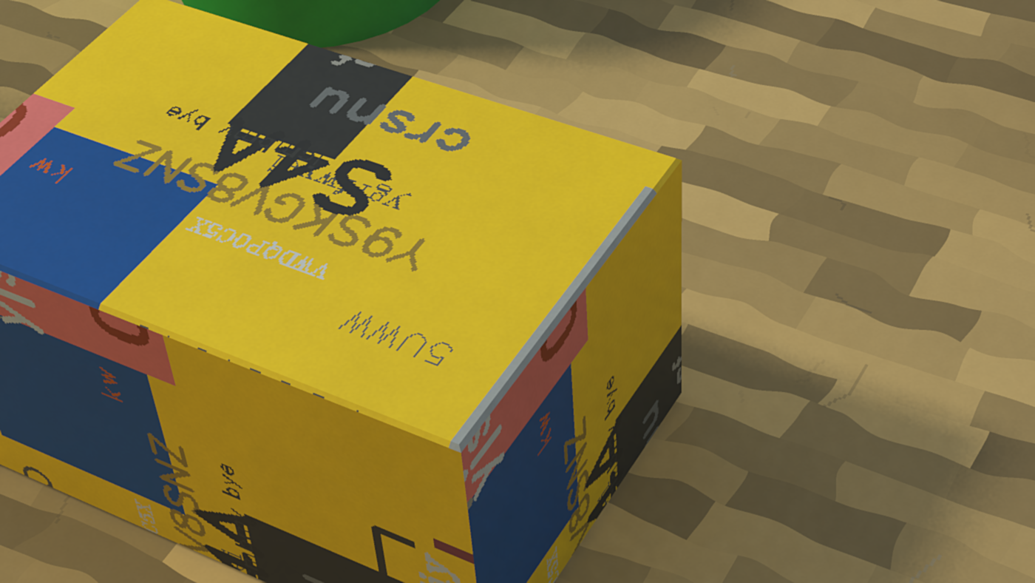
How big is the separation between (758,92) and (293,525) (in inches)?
7.13

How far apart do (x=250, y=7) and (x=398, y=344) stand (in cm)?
18.9

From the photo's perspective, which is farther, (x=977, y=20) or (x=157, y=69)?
(x=977, y=20)

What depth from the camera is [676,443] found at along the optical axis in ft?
1.31

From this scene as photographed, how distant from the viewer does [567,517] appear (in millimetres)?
369

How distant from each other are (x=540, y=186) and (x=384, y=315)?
42 millimetres

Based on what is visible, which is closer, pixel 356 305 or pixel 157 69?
pixel 356 305

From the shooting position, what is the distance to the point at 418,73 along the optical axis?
1.612ft

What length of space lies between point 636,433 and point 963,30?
0.538ft

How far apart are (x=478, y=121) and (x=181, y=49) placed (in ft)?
0.22

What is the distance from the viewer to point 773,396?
0.41m

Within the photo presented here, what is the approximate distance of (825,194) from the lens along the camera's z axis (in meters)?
0.45

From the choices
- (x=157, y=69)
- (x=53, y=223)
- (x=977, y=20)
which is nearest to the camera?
(x=53, y=223)

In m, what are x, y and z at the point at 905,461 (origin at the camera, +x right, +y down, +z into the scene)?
(0.078, 0.034, 0.391)

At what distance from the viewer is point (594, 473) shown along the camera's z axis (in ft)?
1.23

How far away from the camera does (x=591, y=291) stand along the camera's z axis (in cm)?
34.3

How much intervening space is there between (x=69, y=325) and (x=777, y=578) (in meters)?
0.14

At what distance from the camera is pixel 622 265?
35.3 centimetres

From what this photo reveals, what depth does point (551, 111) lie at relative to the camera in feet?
1.57

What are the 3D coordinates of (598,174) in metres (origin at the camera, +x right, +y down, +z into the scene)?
(0.015, -0.022, 0.360)

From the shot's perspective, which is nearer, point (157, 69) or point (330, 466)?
point (330, 466)

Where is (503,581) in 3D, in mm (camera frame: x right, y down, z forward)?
(-2, 52, 349)

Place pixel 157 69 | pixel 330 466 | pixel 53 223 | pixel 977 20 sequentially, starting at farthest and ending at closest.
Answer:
1. pixel 977 20
2. pixel 157 69
3. pixel 53 223
4. pixel 330 466
